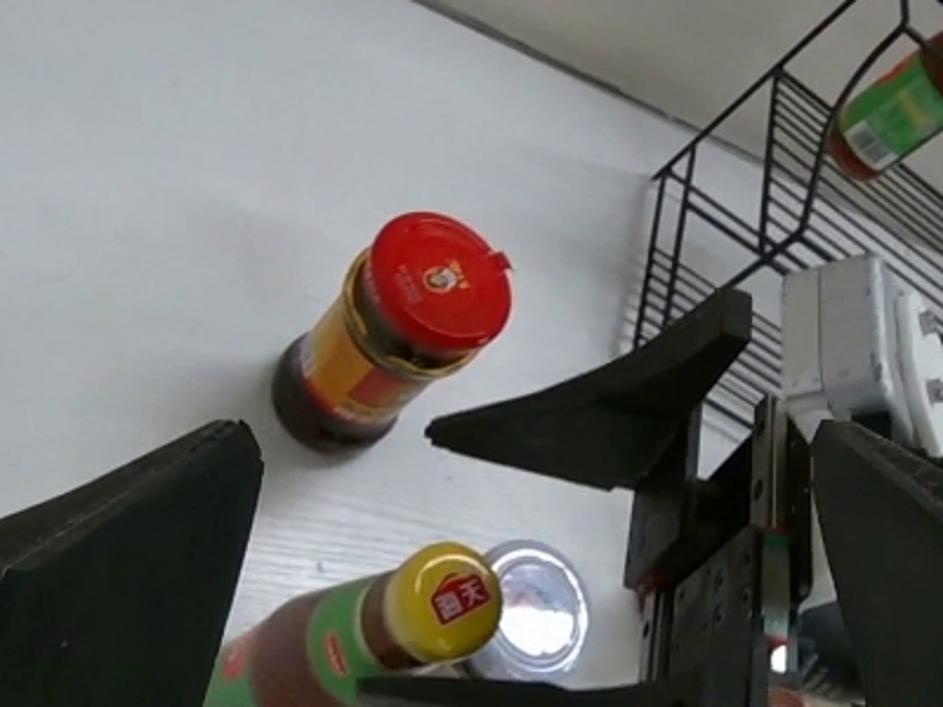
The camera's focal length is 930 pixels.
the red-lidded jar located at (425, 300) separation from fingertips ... 23.3 centimetres
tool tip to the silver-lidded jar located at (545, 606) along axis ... 7.5 centimetres
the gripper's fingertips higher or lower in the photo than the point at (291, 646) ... higher
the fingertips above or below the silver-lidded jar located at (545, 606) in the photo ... above
